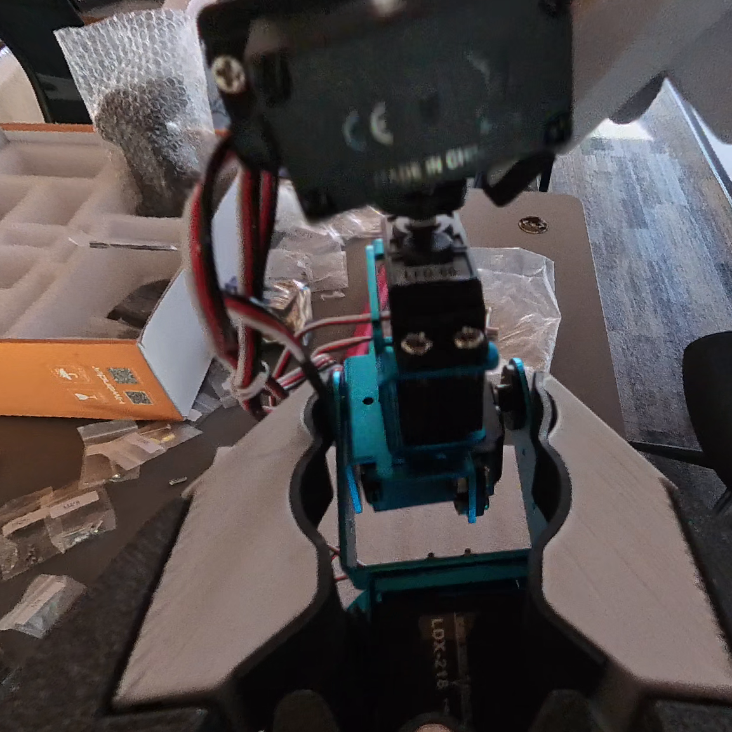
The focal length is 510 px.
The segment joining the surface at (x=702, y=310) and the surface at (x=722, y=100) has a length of 2295 mm.
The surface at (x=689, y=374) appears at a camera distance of 1254 mm.
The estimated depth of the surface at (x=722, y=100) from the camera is 112 mm.
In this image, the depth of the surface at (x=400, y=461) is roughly 122 mm.
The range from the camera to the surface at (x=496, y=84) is 85 mm.
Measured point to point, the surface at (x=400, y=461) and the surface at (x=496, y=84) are 78 mm apart.
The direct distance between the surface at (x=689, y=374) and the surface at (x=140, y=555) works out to 1482 mm.
